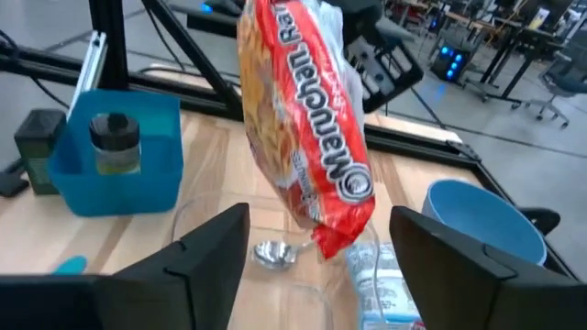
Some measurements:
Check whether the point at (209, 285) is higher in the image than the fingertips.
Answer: no
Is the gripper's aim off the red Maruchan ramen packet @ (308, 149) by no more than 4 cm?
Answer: yes
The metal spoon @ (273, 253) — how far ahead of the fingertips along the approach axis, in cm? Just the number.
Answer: 18
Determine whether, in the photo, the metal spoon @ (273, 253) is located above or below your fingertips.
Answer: below
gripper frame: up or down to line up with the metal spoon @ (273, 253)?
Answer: down
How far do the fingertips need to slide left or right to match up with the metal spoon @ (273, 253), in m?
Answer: 0.03 left
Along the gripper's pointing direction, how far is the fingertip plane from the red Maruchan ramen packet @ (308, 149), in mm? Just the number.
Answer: 7
